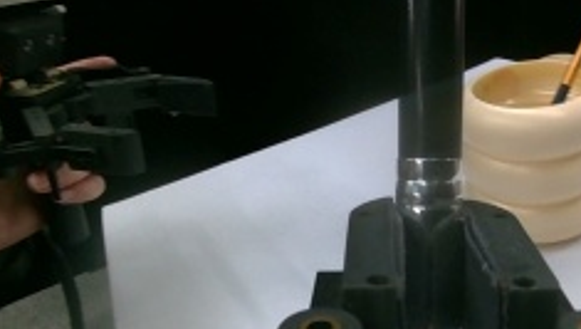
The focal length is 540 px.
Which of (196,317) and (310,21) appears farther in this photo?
(310,21)

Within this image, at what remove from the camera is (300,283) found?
0.37 m

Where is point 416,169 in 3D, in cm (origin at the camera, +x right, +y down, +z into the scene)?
(2.0, 0.1, 8.3)

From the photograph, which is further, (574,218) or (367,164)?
(367,164)

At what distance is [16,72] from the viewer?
13.63 inches

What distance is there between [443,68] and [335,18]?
0.95 m

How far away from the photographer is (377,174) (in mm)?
481

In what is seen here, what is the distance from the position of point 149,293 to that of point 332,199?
0.16m

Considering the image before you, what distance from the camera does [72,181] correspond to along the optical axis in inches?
14.66

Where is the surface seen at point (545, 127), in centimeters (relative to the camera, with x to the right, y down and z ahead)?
(14.5, -2.2, 29.0)

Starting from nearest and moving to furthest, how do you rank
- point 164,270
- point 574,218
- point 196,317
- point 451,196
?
point 451,196 → point 574,218 → point 196,317 → point 164,270

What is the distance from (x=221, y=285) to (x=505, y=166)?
8.56 inches

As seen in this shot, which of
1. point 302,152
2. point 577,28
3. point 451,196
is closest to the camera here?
point 451,196

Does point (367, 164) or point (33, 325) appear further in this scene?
point (33, 325)

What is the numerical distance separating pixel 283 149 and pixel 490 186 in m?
0.29

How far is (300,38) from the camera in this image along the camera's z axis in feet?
3.27

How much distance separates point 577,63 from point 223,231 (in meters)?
0.30

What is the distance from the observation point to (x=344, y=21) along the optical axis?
1.01 meters

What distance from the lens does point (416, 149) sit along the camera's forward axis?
0.272ft

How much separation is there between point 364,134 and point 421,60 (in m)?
0.48

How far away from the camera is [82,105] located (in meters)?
0.36

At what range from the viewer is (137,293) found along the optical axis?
0.42 meters

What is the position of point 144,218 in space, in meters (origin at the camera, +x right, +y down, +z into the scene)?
(-0.132, 0.052, 0.525)
